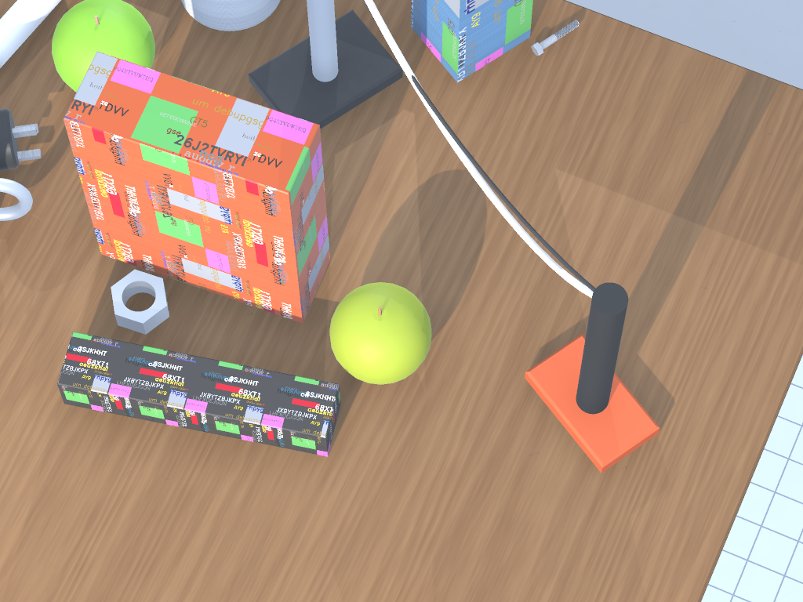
**Question:** Distance of the nut at pixel 132,288 from the lens?
**Answer:** It's roughly 5.7ft from the lens.

**Question:** Looking at this photo, what's the depth of the box at pixel 200,393?
**Answer:** 5.5ft from the camera.

**Question:** What's the camera depth reading for the bolt at pixel 554,38?
**Answer:** Roughly 6.0ft from the viewpoint.

**Question:** Pixel 582,2: more than 5.9ft from the lens or not? Answer yes or no.
**Answer:** Yes.

**Question:** What's the camera's distance to pixel 136,347?
**Answer:** Depth: 5.6ft.

